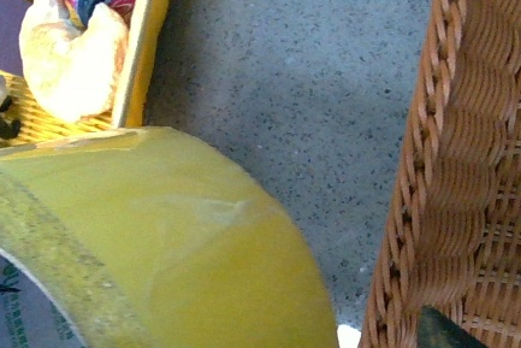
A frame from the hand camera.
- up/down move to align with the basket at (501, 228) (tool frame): 5.0 cm down.
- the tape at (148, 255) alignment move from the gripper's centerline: 2.1 cm to the left, 2.4 cm up.
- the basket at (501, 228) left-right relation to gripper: Right.
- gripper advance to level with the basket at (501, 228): 11.5 cm.
